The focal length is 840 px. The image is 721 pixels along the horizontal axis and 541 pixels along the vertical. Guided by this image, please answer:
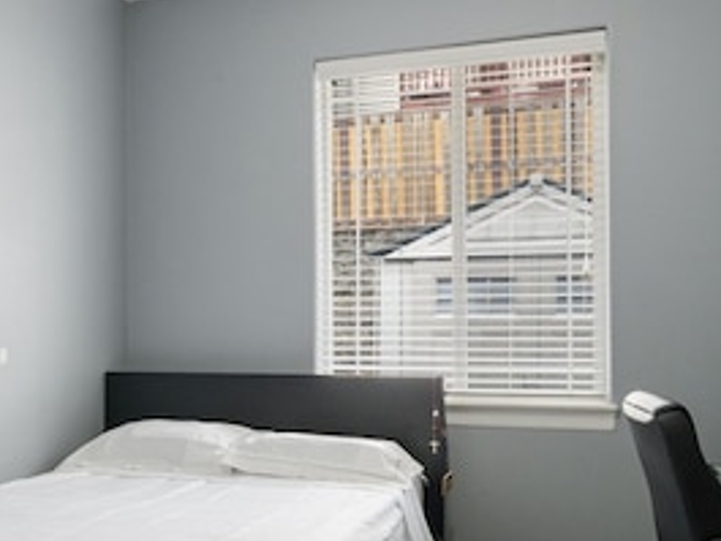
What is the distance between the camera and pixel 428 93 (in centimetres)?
401

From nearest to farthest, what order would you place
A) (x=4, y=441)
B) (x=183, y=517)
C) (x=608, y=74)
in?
(x=183, y=517), (x=4, y=441), (x=608, y=74)

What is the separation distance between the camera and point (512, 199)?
152 inches

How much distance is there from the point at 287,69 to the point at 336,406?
5.32 ft

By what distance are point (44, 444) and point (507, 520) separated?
6.66 ft

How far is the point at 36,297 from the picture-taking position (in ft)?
11.2

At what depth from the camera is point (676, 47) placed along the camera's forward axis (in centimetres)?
369

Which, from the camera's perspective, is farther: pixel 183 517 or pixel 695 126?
pixel 695 126

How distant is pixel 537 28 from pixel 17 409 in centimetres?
273

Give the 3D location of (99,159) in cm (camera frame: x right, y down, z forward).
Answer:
(-127, -54, 396)

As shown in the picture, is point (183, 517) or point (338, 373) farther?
point (338, 373)

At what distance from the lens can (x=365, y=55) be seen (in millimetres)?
4007

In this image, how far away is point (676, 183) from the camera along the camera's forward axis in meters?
3.65

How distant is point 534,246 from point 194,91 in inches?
70.9

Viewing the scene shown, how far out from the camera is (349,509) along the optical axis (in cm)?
269

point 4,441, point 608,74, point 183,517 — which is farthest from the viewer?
point 608,74

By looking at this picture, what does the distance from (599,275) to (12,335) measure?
8.15 ft

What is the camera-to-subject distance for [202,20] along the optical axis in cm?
418

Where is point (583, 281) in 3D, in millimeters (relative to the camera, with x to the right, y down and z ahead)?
(938, 56, 3781)

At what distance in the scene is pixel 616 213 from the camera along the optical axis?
371 cm

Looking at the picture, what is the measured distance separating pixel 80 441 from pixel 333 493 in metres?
1.40

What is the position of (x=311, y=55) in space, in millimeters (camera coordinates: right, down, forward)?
(-251, -1012, 4041)

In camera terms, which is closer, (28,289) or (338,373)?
(28,289)
